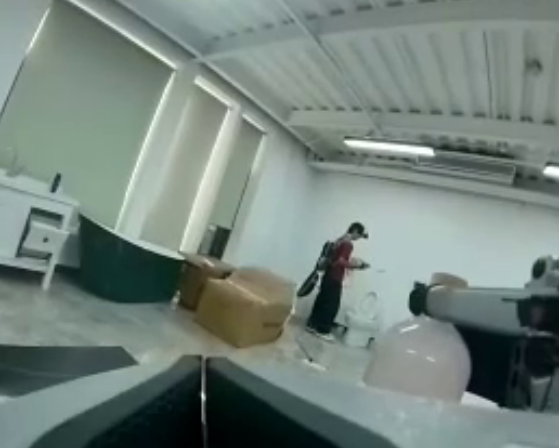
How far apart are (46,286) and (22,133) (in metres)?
1.427

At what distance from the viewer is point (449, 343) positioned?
8.62 inches

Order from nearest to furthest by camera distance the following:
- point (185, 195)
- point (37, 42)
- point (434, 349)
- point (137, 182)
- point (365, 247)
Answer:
1. point (434, 349)
2. point (37, 42)
3. point (137, 182)
4. point (185, 195)
5. point (365, 247)

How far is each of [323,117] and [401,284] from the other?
8.626 feet

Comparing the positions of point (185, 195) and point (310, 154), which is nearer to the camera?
point (185, 195)

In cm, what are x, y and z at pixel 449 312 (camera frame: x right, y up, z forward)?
(11.9, -6.2, 22.3)

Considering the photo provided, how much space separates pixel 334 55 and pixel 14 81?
10.021 ft

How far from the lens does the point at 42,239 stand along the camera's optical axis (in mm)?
2049

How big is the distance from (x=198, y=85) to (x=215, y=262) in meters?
2.215

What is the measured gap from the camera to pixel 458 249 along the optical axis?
4.509 meters

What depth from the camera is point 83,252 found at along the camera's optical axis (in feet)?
8.711

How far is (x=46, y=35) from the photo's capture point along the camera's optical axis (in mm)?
2193

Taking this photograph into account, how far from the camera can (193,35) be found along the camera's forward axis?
3.155m

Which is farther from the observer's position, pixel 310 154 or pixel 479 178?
pixel 310 154

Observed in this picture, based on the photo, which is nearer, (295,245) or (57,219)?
(57,219)

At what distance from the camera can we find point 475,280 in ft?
14.307

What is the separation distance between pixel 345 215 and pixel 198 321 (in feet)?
10.132

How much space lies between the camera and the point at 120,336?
2.148 meters

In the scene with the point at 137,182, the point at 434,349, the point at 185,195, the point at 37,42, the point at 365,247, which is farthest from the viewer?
the point at 365,247

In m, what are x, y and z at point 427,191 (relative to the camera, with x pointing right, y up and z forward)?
(2.199, 0.451, 4.798)

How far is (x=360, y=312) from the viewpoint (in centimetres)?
485.0

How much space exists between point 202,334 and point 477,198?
4.057m

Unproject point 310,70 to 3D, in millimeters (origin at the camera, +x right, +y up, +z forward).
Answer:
(399, 1707, 3479)
